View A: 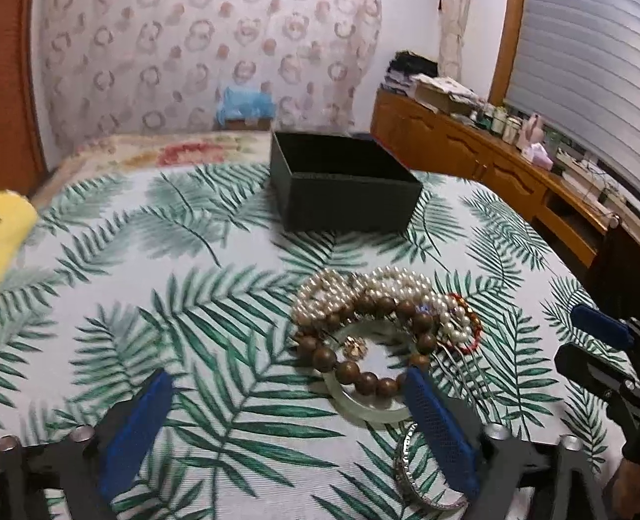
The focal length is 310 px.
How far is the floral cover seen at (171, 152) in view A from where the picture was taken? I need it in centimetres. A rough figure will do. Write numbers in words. one hundred six centimetres
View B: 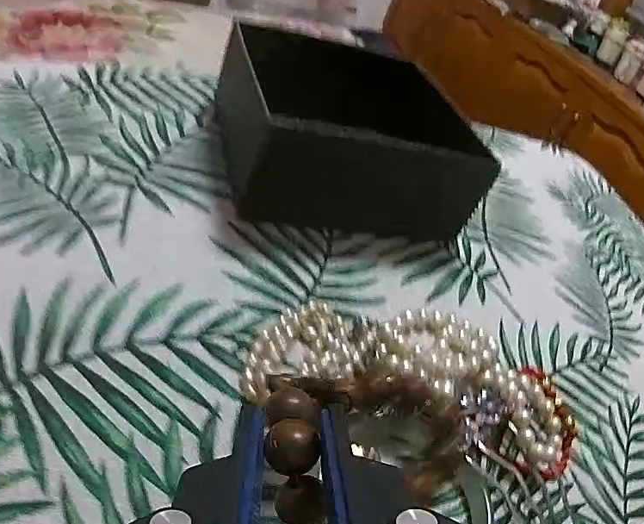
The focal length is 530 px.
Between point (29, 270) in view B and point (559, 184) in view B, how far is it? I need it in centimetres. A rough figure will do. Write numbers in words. forty-one centimetres
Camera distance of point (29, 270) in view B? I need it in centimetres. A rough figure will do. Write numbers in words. nineteen centimetres
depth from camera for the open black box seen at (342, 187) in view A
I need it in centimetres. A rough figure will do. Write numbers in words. twenty-five centimetres
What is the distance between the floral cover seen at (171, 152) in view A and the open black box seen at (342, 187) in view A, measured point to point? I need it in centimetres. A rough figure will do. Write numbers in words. one hundred eight centimetres
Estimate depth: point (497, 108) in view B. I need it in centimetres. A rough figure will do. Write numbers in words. one hundred sixty-eight centimetres
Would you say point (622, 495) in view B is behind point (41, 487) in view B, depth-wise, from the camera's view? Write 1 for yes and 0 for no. 1
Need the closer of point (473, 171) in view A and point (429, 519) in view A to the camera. point (429, 519) in view A
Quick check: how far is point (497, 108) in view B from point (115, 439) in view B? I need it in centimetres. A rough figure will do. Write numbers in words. one hundred seventy-six centimetres
